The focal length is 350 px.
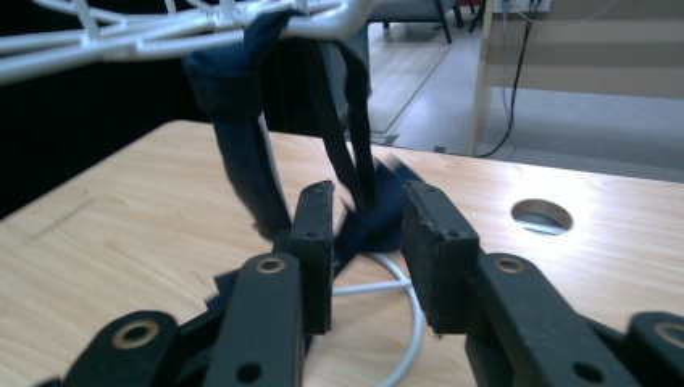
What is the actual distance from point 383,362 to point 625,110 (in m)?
2.06

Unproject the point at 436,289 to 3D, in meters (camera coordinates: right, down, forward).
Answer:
(0.021, 0.022, 0.079)

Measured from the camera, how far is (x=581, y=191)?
13.09 inches

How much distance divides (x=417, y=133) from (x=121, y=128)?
1.27 m

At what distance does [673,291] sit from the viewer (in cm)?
24.2

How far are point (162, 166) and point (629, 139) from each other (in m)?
1.83

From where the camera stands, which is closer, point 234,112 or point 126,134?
point 234,112

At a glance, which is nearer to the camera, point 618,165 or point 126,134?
point 126,134

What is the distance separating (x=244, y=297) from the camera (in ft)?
0.20

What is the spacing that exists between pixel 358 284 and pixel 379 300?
2.2cm

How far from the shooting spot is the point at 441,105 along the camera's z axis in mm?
1981

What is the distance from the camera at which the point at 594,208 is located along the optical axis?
12.32 inches

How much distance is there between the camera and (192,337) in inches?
2.51

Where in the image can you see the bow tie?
(234, 105)

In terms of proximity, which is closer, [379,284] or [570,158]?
[379,284]

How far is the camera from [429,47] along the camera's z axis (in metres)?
2.85

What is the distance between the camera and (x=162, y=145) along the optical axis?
50.7cm

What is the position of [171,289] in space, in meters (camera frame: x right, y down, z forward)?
(-0.142, 0.081, 0.292)
